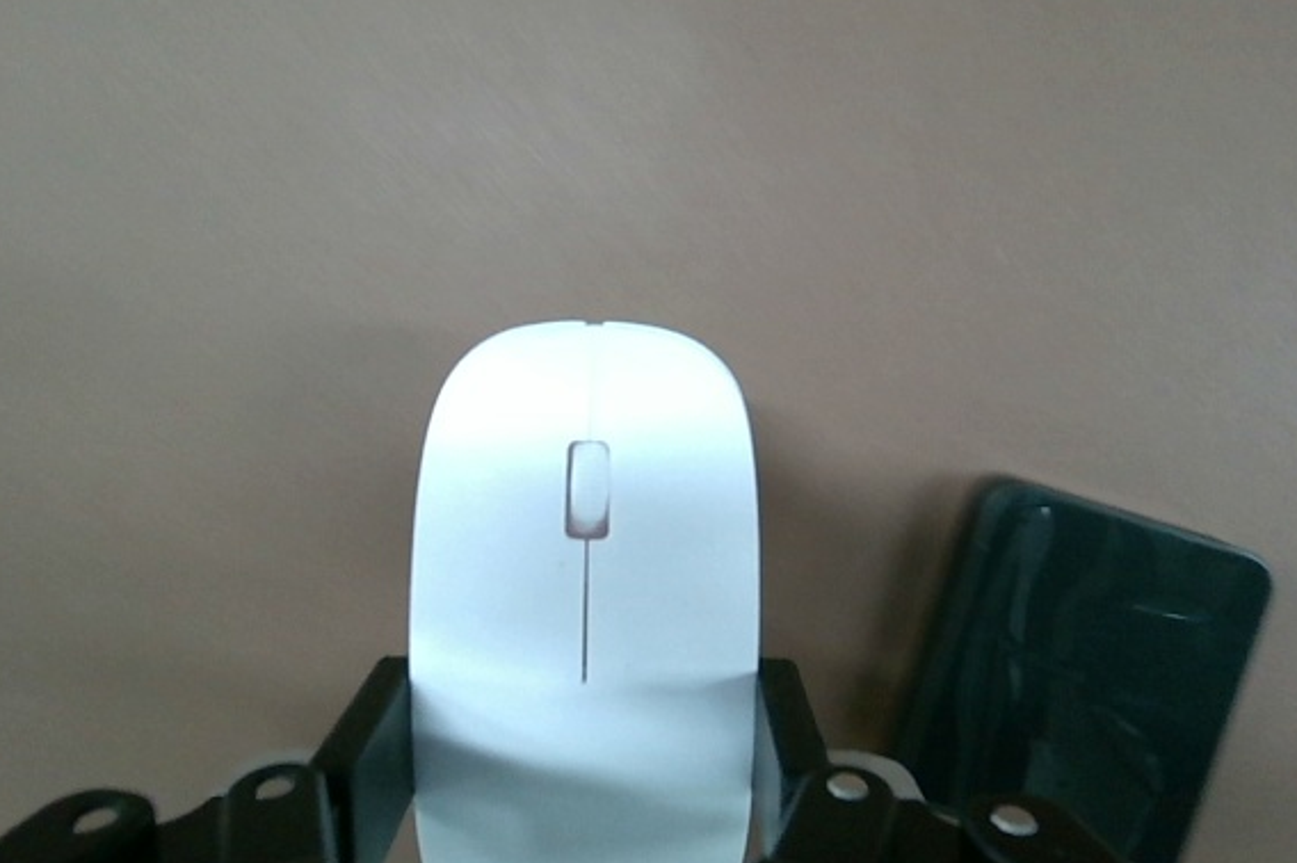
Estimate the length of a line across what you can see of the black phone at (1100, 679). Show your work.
True size ≈ 7.4 cm
Edges: (931, 623), (1227, 722)
Apparent size = √((1227 − 931)² + (722 − 623)²) = 312 px
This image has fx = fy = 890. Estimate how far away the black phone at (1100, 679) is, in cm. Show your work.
Depth = focal length × true size ÷ apparent size = 890 × 7.4 ÷ 312 = 21.1 cm
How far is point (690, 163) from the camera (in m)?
0.222
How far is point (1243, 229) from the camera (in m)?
0.222
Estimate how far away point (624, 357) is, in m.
0.149
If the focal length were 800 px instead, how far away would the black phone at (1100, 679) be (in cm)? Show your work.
Depth = focal length × true size ÷ apparent size = 800 × 7.4 ÷ 312 = 19.0 cm
